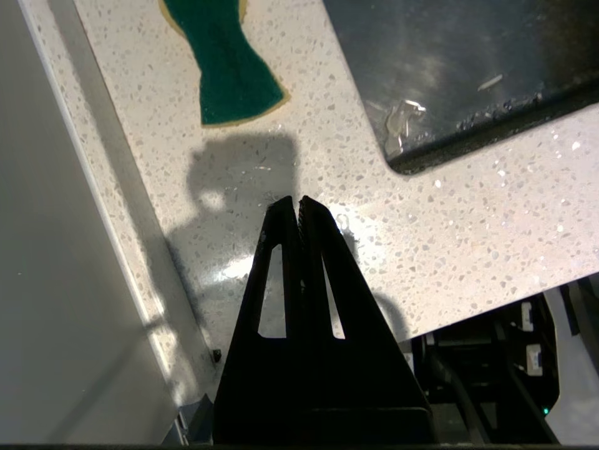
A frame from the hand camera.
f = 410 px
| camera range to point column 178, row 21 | 261 mm |
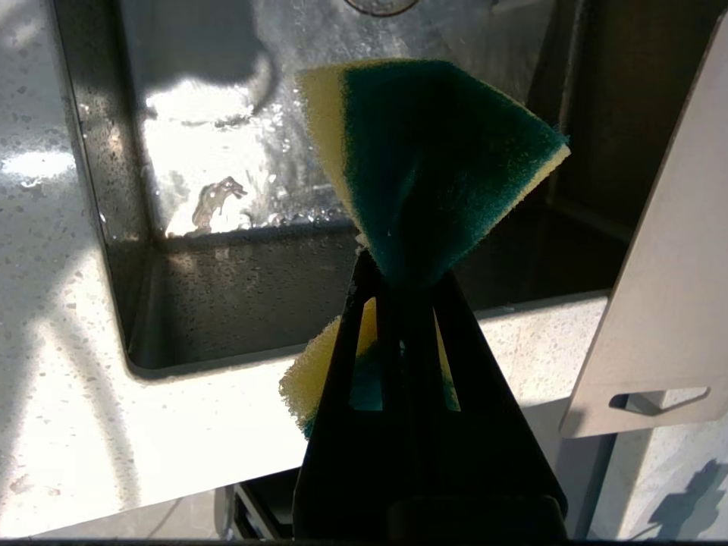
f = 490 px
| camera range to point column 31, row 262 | 252 mm |
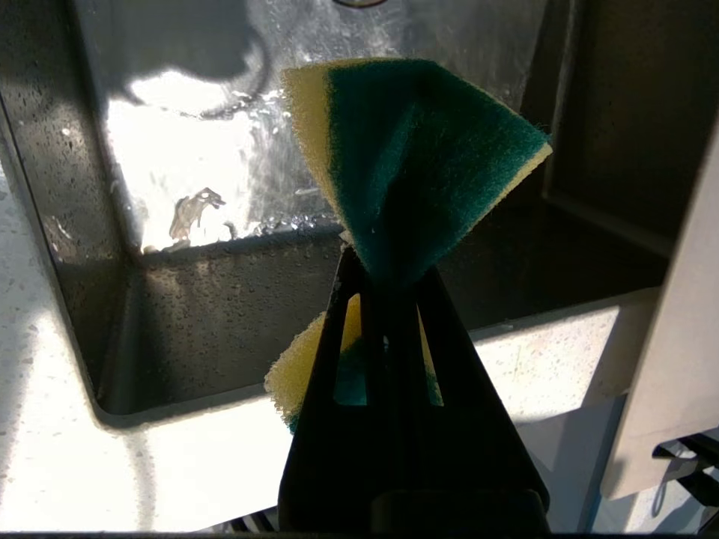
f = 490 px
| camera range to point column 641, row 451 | 455 mm |
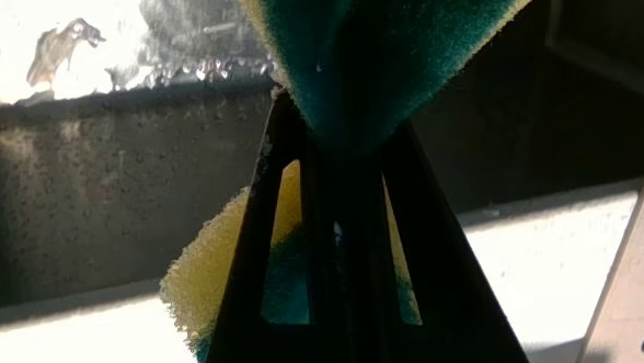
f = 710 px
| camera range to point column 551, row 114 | 528 mm |
